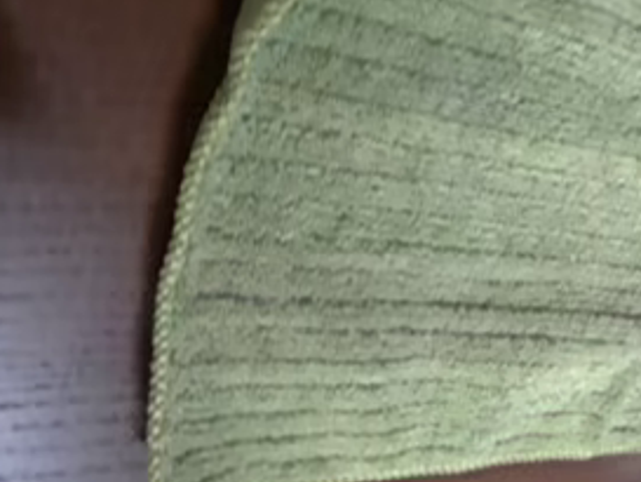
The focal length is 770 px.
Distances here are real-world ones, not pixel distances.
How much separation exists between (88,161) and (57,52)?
0.062 ft

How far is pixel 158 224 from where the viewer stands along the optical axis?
15.3cm

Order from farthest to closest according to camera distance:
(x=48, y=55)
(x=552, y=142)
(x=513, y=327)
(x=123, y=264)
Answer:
1. (x=513, y=327)
2. (x=552, y=142)
3. (x=123, y=264)
4. (x=48, y=55)

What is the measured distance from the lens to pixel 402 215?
0.570 ft

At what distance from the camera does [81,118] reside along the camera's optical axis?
0.456 feet

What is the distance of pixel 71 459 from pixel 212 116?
7.9 cm

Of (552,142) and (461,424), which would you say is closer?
(552,142)

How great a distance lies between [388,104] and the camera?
16.1cm

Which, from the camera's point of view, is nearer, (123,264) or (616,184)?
(123,264)

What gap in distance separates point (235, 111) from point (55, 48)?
32mm

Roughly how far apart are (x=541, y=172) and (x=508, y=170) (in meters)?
0.010

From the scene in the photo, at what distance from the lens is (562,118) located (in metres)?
0.180

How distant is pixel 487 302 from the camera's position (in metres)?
0.196

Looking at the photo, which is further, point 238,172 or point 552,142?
point 552,142

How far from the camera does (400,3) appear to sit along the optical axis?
0.153 metres

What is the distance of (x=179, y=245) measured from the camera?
155 mm

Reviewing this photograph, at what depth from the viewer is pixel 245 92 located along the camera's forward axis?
0.487 ft

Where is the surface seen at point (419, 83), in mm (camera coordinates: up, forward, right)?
(33, 162, 21)

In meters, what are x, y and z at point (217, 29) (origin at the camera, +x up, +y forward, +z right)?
(0.037, 0.141, -0.018)

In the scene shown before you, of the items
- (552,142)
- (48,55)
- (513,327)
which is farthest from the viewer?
(513,327)

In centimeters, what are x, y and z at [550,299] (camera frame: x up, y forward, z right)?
(-1.6, 20.6, 6.4)

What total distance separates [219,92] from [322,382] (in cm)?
7.5
